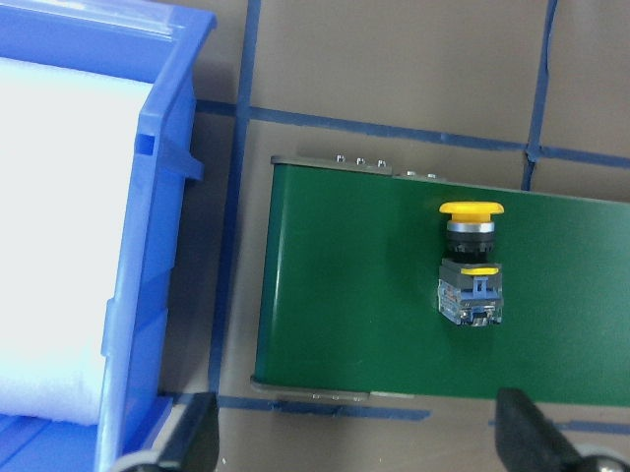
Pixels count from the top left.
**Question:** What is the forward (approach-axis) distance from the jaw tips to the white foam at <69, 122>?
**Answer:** 7.1 in

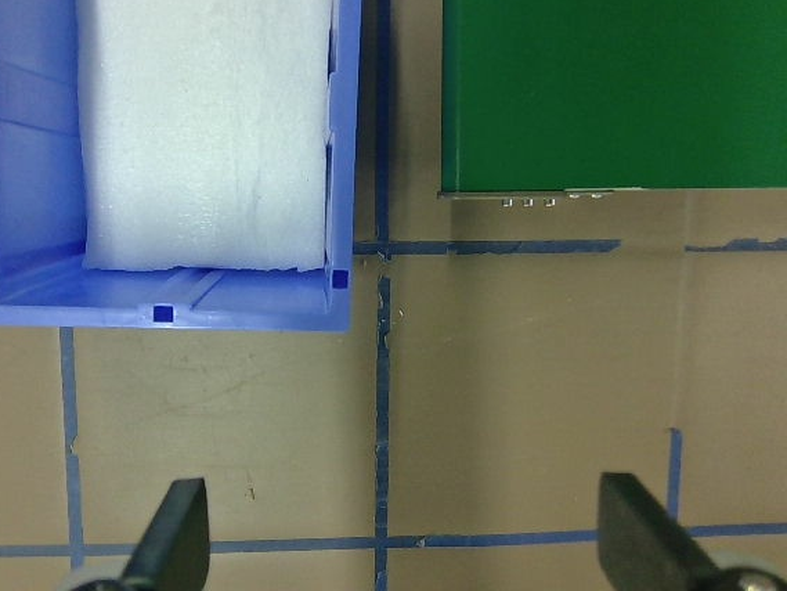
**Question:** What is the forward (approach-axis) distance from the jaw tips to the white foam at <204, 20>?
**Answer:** 11.6 in

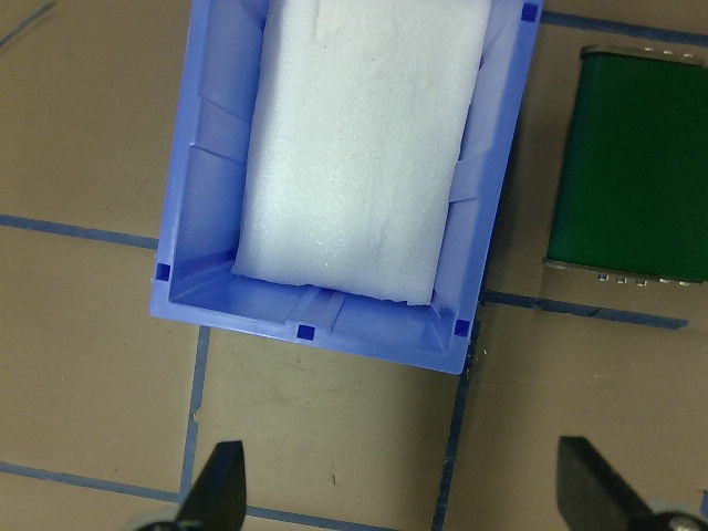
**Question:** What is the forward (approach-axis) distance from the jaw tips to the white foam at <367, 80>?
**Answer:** 10.6 in

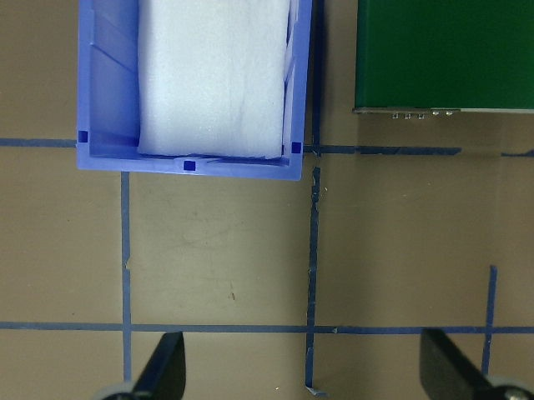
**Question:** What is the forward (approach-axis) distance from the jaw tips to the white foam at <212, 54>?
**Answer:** 11.9 in

